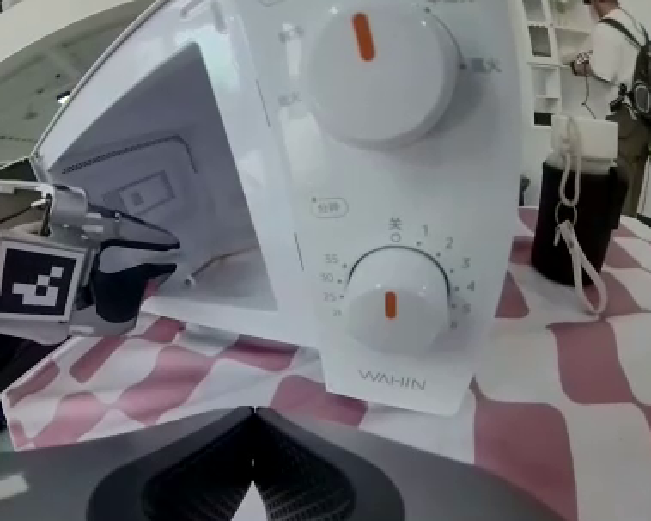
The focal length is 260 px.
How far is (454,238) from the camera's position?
0.086 meters

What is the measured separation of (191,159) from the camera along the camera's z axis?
421mm

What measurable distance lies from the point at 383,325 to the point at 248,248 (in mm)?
248

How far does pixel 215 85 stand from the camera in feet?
0.356

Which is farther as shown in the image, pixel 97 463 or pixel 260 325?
pixel 260 325

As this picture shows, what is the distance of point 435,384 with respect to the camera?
120 mm

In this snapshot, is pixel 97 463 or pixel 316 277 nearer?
pixel 97 463

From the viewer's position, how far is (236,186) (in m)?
0.438

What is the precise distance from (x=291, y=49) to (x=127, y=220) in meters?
0.205

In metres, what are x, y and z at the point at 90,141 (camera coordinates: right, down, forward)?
(-0.230, -0.132, 0.186)

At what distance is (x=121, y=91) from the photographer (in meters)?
0.119

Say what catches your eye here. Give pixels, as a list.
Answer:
- white cord (590, 284)

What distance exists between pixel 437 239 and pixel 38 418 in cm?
35.7

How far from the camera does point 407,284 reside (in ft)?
0.274

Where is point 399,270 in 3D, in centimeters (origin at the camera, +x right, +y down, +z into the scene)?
(2.4, 0.3, 8.7)

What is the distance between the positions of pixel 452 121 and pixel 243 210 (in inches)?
17.14

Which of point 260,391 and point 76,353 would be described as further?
point 76,353

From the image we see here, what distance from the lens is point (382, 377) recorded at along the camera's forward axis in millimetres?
130
